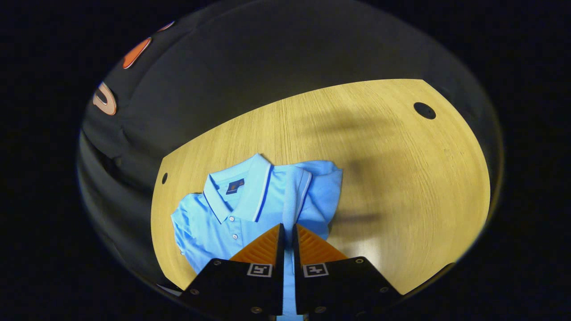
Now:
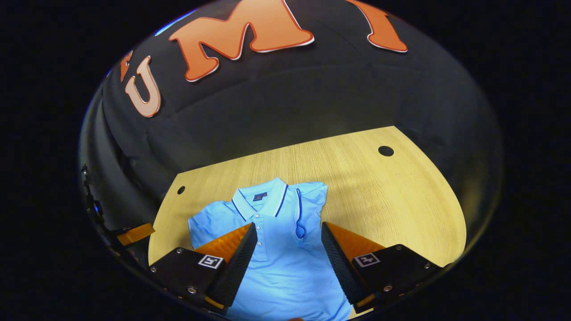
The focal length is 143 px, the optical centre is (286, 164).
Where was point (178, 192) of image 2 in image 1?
[163, 182]
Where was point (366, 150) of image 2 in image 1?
[397, 105]
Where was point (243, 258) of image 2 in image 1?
on the gripper
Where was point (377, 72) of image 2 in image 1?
out of view
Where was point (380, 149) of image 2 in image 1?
[416, 106]
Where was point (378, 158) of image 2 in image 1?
[417, 119]
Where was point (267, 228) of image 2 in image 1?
[246, 237]
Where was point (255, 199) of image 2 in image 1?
[229, 190]
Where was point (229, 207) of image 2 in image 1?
[201, 202]
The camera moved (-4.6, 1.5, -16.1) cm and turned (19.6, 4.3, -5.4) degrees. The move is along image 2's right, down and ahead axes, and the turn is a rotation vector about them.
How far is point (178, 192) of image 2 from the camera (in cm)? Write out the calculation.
Same point in image 1: (163, 182)
Lens distortion: too large to triangulate
Estimated depth ≈ 48.3 cm
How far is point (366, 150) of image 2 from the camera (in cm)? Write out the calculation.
Same point in image 1: (397, 105)
Lens distortion: too large to triangulate
Estimated depth ≈ 39.1 cm
